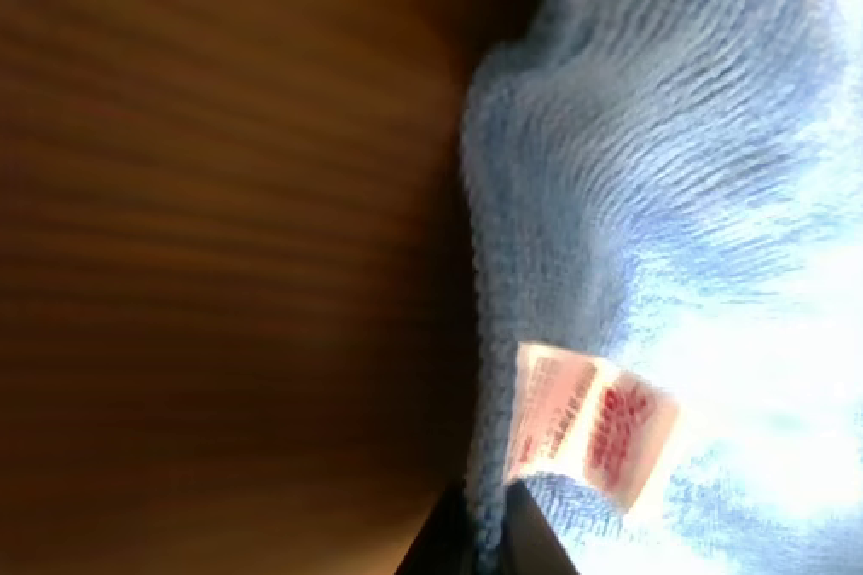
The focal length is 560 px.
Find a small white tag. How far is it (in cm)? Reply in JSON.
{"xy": [596, 418], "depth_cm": 11.6}
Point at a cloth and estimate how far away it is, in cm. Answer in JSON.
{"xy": [739, 156], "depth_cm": 11.8}
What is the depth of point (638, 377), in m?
0.120
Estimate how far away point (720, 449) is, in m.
0.138
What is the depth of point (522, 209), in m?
0.095
